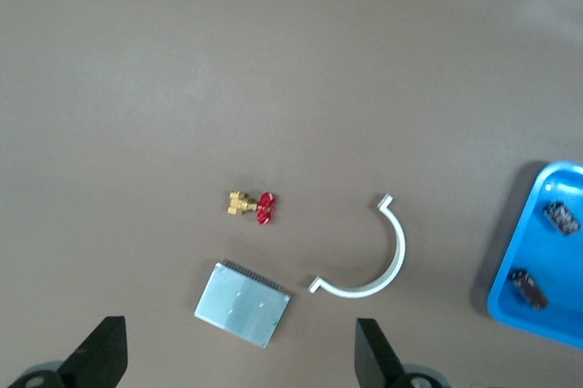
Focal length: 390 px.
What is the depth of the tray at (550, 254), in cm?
61.1
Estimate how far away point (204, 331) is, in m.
0.682
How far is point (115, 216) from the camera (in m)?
0.673
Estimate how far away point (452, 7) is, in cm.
58.3
